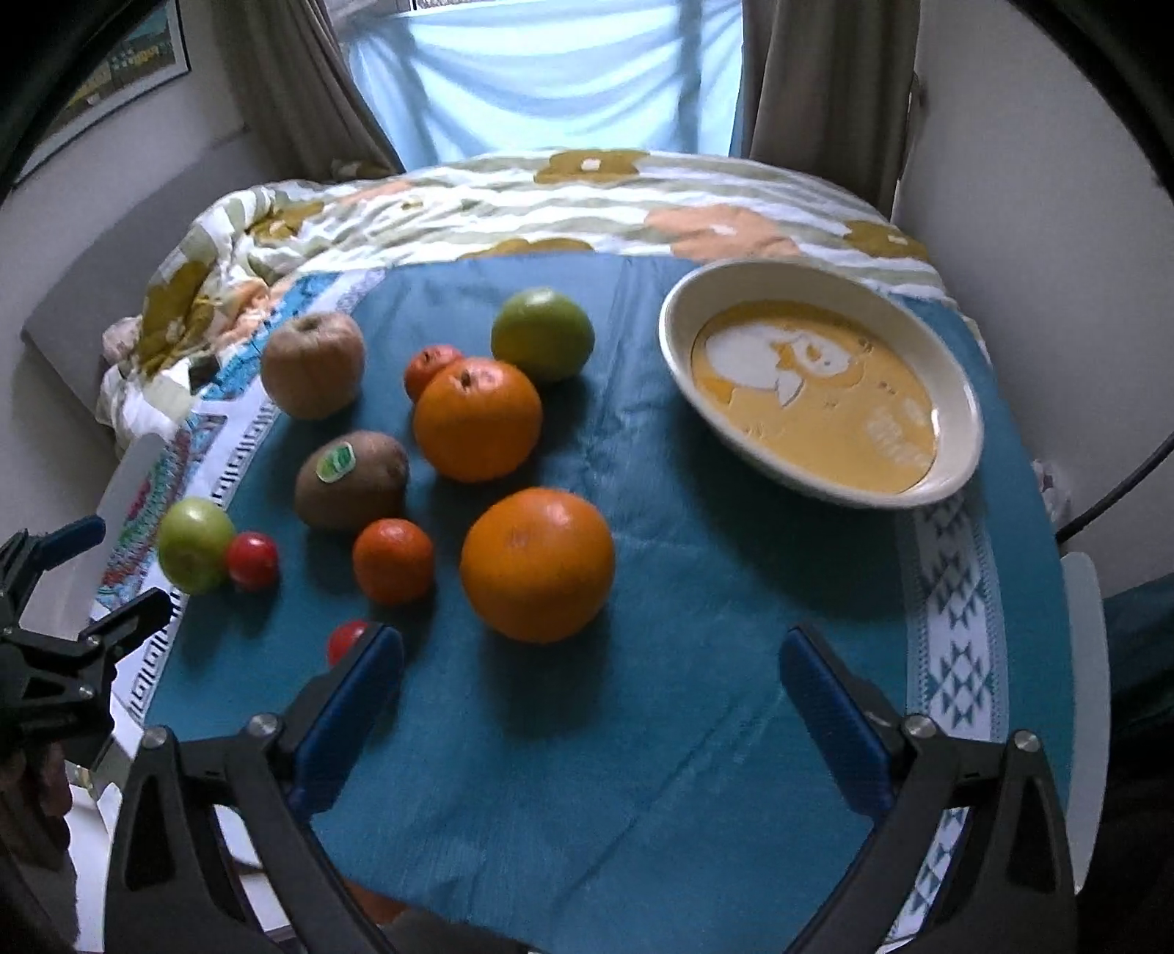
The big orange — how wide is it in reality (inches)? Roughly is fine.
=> about 2 in
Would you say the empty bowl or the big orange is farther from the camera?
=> the empty bowl
